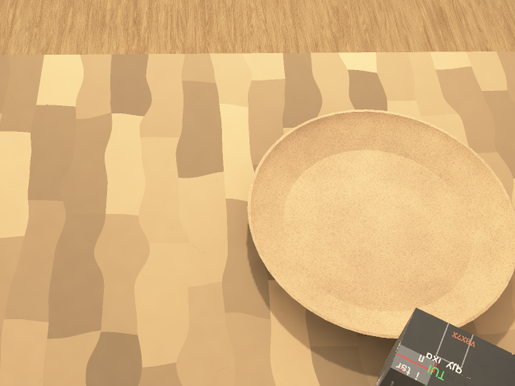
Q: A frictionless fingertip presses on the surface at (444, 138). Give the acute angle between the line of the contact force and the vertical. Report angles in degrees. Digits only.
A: 45
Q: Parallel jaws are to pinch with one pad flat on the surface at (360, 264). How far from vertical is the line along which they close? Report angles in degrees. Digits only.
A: 0
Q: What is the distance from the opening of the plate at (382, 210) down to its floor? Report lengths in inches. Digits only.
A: 0.9
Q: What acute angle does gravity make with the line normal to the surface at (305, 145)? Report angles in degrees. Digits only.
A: 33
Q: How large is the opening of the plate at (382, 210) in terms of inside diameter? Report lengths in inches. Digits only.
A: 9.2
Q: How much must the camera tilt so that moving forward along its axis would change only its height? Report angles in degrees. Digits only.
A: 35
